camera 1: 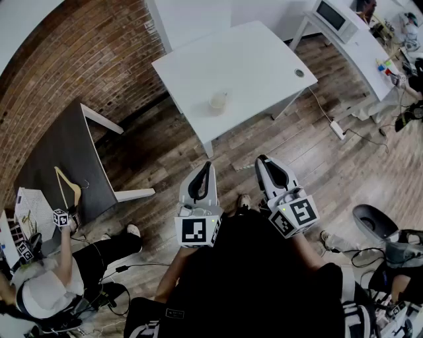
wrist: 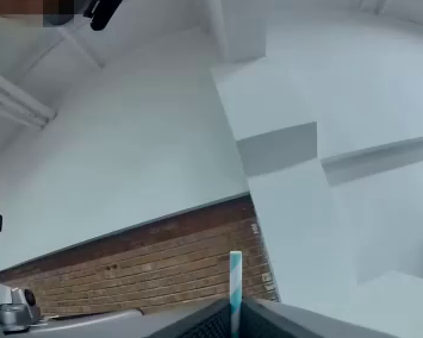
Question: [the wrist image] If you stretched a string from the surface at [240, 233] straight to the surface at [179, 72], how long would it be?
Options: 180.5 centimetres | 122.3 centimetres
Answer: 122.3 centimetres

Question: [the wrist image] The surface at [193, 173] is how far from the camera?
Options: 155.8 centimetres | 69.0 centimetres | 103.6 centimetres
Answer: 103.6 centimetres

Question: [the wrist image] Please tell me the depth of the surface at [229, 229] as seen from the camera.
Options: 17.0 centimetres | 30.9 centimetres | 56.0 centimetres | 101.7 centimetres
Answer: 101.7 centimetres

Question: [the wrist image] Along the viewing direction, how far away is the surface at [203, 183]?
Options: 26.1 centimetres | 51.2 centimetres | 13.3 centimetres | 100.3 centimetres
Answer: 100.3 centimetres

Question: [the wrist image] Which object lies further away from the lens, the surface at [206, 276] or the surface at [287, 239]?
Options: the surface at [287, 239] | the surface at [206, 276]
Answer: the surface at [206, 276]

